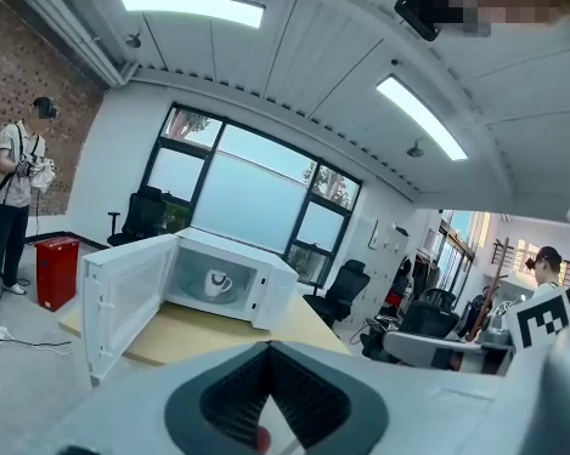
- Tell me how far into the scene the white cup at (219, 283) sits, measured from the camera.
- ~0.62 m
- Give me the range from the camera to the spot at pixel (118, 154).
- ~2.11 m
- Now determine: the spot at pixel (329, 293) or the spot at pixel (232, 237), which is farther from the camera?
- the spot at pixel (232, 237)
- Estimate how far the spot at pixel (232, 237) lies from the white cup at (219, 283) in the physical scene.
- ~2.28 m
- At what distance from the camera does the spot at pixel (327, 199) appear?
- ~3.24 m
